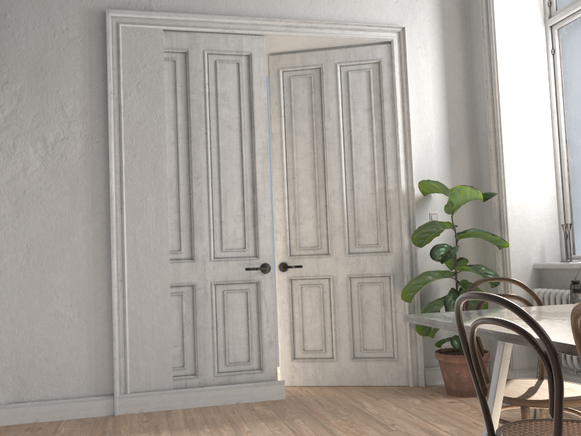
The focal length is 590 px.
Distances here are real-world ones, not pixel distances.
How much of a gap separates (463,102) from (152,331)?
3152 mm

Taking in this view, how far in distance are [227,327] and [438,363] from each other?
5.71 ft

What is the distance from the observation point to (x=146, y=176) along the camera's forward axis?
4325 mm

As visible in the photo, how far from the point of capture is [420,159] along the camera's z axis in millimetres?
4901

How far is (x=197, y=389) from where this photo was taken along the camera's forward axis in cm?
427

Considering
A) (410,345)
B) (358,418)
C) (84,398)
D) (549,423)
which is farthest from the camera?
(410,345)

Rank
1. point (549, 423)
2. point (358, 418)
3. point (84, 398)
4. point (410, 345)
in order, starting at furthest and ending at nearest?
point (410, 345) > point (84, 398) > point (358, 418) > point (549, 423)

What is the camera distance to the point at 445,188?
180 inches

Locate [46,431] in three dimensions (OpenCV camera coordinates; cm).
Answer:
(-158, 138, 376)

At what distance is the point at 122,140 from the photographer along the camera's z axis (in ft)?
14.1

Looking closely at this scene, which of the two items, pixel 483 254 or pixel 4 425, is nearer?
pixel 4 425

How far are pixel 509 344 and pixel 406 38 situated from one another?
11.0 ft

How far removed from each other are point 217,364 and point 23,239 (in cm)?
166

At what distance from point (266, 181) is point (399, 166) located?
1114 mm

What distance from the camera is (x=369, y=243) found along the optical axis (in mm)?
4866

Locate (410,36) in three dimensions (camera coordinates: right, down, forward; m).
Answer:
(1.00, -1.51, 4.97)

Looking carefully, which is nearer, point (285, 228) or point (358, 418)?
point (358, 418)

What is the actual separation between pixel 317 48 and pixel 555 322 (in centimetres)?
352

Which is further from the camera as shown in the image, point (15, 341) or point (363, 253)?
point (363, 253)

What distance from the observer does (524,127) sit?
4747 mm

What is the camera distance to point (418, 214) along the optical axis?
4.85 meters

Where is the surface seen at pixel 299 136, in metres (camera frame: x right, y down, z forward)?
(0.07, -0.69, 5.01)

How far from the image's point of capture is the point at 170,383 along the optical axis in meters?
4.25
